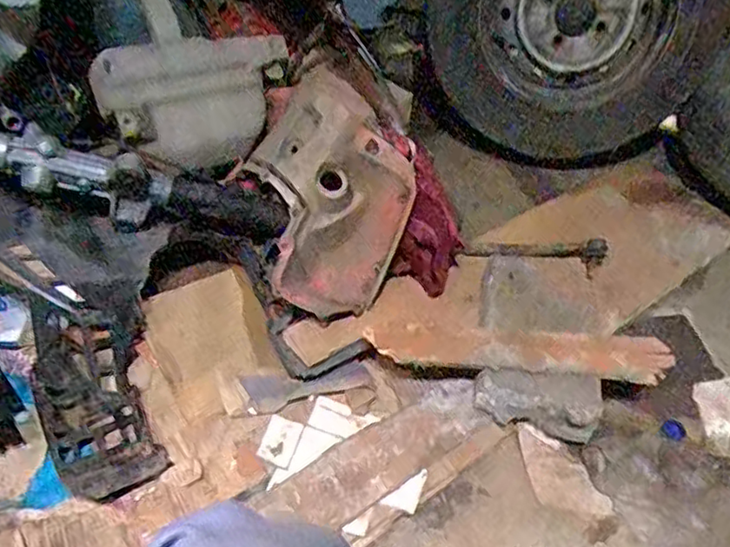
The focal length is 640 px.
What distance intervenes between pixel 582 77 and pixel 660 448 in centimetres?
71.0

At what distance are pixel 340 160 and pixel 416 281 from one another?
0.238 metres

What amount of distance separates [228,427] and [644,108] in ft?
3.274

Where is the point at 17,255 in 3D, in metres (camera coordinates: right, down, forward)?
(-0.467, -0.024, 0.863)

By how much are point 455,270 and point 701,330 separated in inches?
16.27

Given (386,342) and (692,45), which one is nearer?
(386,342)

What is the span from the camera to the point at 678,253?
1.140 meters

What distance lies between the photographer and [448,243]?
102.7 cm

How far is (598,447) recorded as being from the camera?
88.0 centimetres

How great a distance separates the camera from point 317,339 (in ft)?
3.122

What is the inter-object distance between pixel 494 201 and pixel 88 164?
2.359ft

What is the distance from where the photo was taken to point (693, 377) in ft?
3.240

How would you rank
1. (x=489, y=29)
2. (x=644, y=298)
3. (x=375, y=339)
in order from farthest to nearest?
(x=489, y=29) → (x=644, y=298) → (x=375, y=339)

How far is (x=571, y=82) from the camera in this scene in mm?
1239

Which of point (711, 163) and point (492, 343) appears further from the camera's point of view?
point (711, 163)

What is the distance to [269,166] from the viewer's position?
0.946 metres

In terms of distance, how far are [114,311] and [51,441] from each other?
0.576 feet

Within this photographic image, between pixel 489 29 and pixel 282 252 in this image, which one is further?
pixel 489 29

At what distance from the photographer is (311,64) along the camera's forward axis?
0.987 m

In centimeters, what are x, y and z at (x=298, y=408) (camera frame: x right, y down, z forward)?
(-9.0, 18.3, 86.9)

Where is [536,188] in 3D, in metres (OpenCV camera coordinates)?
(0.326, -0.161, 1.219)

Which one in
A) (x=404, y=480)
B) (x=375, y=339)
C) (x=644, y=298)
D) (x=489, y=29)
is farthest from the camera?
(x=489, y=29)

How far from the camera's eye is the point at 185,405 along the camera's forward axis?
873mm
